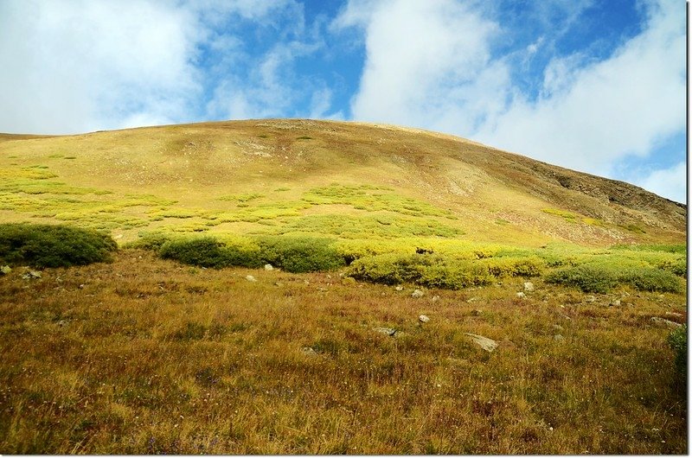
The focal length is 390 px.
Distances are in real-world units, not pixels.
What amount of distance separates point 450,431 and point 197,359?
4497mm

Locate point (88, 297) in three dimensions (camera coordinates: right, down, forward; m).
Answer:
(-7.36, 1.97, 11.27)

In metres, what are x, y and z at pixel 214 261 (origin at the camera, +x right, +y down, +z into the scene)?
(-6.35, 1.56, 18.95)

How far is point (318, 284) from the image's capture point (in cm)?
1669

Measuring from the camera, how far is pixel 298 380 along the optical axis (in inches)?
262

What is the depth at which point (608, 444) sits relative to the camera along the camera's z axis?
5285mm

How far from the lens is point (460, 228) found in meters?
35.9

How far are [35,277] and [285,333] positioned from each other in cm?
1070

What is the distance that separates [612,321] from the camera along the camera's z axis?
38.7ft

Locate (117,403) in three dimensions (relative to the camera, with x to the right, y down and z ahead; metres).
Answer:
(-3.04, 2.33, 5.24)

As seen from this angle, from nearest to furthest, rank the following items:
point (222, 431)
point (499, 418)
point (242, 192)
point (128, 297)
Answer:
point (222, 431) → point (499, 418) → point (128, 297) → point (242, 192)

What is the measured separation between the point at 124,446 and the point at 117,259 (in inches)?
663

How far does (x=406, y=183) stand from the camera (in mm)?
53531

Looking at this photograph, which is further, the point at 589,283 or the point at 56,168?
the point at 56,168

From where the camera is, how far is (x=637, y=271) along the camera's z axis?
17.5 meters

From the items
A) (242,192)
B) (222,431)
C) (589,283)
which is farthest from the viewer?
(242,192)

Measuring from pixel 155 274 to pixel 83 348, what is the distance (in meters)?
9.40

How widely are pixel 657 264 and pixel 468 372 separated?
18231 millimetres

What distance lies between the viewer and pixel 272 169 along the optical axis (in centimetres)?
5656

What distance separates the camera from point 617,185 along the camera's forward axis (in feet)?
233

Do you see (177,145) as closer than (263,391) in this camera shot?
No

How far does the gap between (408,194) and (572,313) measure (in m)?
36.4
